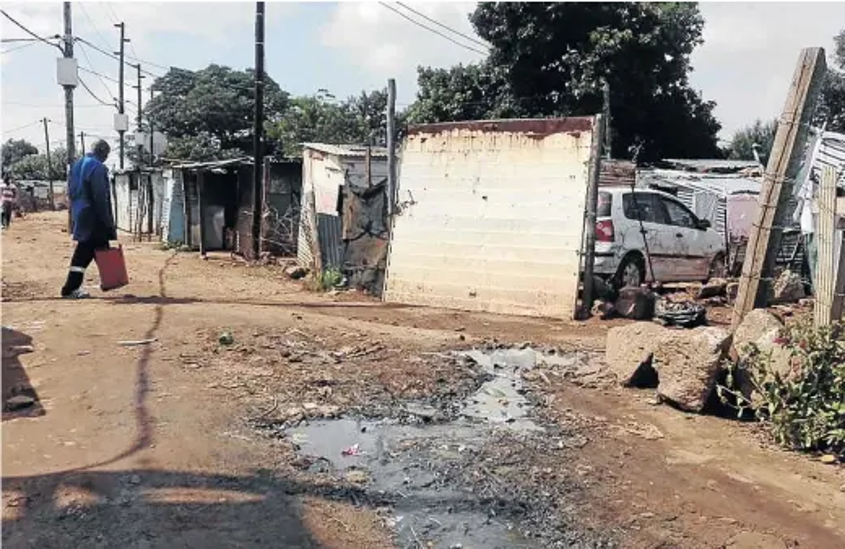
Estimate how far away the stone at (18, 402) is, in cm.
519.9
